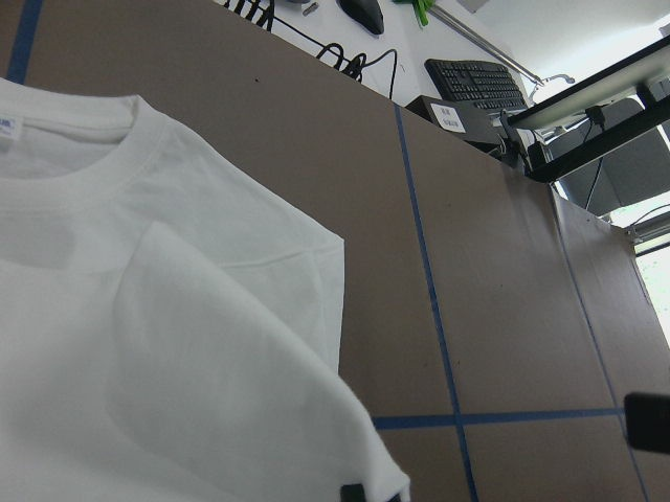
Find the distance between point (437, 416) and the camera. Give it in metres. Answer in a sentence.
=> The depth is 0.450 metres.
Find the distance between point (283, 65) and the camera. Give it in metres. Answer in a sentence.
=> The depth is 0.506 metres.
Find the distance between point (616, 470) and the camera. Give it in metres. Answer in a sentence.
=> The depth is 0.644 metres.
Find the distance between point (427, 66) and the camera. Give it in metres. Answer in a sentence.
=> The depth is 1.011 metres.
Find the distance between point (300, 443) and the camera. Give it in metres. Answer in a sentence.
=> The depth is 0.201 metres.
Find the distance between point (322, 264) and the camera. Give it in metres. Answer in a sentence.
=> The depth is 0.428 metres.
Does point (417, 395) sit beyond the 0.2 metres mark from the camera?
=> yes
